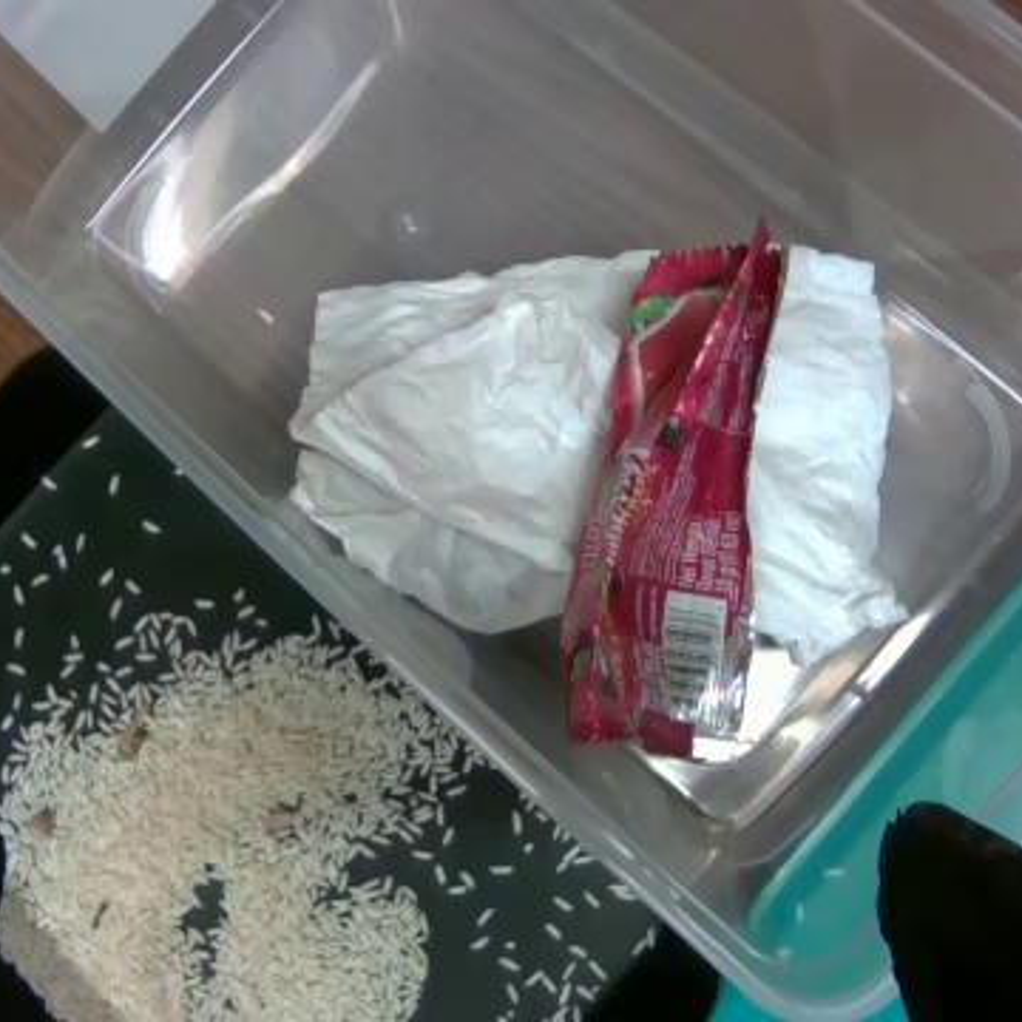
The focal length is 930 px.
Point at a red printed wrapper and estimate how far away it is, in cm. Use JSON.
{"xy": [660, 586], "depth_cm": 24.0}
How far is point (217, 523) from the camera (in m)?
0.307
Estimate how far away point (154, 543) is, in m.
0.309
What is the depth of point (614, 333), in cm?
25.0
